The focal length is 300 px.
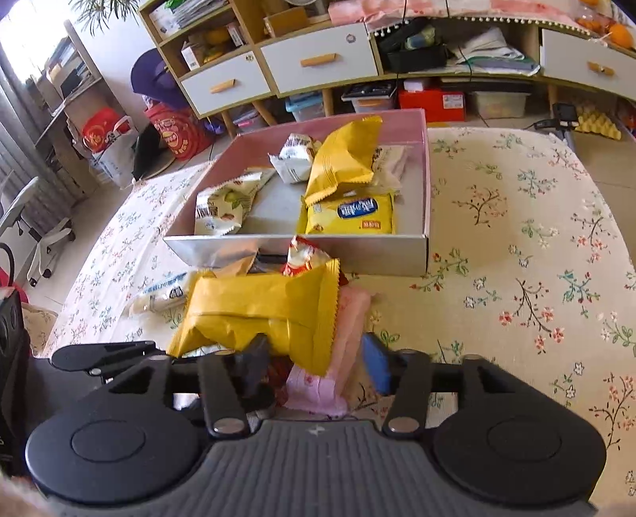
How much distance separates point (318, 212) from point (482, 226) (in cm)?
14.3

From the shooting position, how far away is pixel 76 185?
168.3 centimetres

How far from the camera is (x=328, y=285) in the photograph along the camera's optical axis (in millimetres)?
161

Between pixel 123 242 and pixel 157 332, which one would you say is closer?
pixel 157 332

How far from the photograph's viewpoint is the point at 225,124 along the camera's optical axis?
1128mm

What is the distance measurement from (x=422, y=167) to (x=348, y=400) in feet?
0.78

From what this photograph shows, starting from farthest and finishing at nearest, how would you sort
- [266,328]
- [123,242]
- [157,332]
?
[123,242] → [157,332] → [266,328]

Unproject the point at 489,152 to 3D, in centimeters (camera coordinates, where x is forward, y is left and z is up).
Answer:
(27.2, -19.6, 13.3)

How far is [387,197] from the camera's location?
0.24 meters

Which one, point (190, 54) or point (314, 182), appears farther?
point (190, 54)

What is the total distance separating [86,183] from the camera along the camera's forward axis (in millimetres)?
1701

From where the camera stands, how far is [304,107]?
99.8 centimetres

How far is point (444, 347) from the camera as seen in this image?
179 millimetres

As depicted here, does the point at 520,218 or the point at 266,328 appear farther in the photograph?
the point at 520,218

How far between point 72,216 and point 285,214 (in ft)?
7.72

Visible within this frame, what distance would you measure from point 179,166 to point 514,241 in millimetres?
1483

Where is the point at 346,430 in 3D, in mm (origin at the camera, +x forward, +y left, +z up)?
(56, -6, -34)

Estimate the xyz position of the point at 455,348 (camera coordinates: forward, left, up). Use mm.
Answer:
(176, -93, -51)

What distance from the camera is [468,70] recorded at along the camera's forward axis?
0.66 m

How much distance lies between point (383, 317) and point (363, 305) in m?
0.02

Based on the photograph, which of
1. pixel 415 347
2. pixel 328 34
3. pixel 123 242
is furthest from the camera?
pixel 328 34

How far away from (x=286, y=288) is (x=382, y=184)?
159mm

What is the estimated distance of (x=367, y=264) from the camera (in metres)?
0.22
